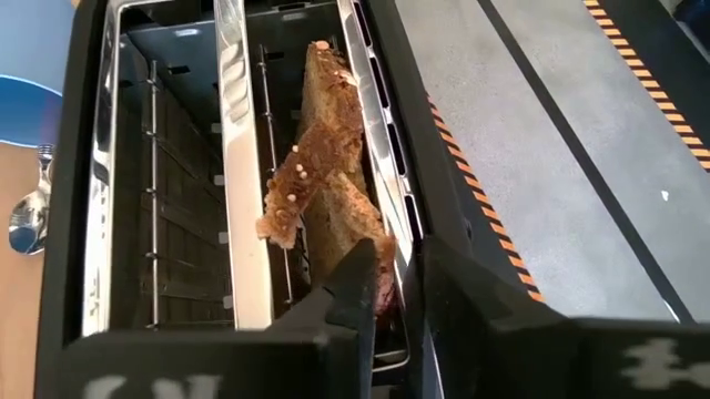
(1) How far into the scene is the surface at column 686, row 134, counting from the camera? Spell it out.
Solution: sixty-two inches
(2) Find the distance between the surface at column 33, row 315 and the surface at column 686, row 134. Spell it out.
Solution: eighty-six inches
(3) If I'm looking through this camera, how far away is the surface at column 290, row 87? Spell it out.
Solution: six inches
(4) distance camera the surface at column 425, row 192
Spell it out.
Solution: five inches
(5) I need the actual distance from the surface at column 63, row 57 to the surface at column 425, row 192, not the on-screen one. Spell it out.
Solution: eleven inches
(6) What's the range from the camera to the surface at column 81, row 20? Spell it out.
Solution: five inches
